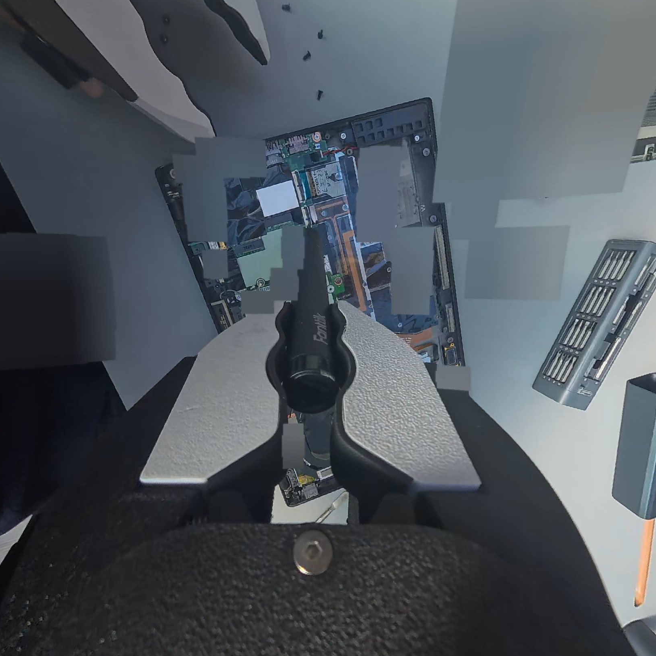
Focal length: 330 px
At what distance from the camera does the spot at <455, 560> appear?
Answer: 0.050 m
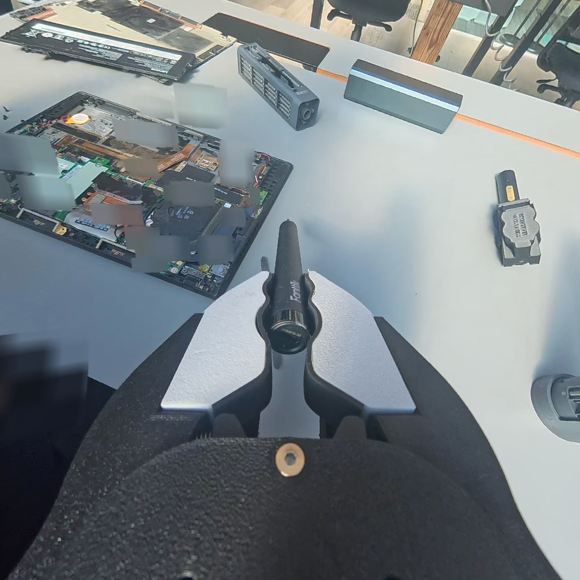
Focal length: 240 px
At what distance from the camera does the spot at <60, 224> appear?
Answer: 0.248 m
